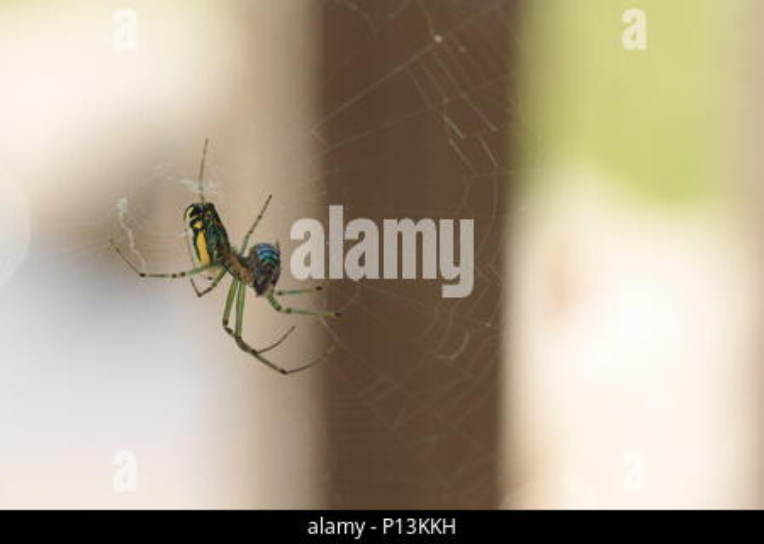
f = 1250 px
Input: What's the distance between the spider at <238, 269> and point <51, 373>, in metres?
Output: It's about 0.018 m.
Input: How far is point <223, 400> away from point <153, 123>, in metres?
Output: Looks like 0.018 m.
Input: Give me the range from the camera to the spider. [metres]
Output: Looks like 0.093 m.
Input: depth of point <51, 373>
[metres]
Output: I'd say 0.079 m.
